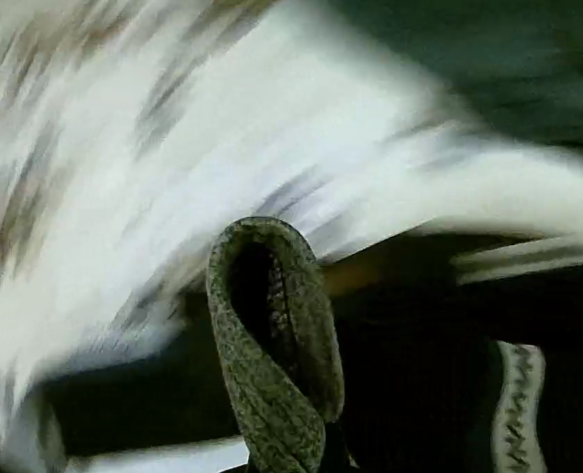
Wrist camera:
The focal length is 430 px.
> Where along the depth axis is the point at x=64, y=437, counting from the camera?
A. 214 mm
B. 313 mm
A. 214 mm
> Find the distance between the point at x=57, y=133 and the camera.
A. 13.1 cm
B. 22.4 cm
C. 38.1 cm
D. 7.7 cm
C. 38.1 cm
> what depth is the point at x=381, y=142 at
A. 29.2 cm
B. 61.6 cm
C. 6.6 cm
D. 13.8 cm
A. 29.2 cm
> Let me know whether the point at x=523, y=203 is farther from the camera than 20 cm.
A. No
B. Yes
B. Yes
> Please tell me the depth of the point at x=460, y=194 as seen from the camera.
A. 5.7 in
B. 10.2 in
B. 10.2 in
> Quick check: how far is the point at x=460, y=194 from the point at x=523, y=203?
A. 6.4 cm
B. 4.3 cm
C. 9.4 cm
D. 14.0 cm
B. 4.3 cm
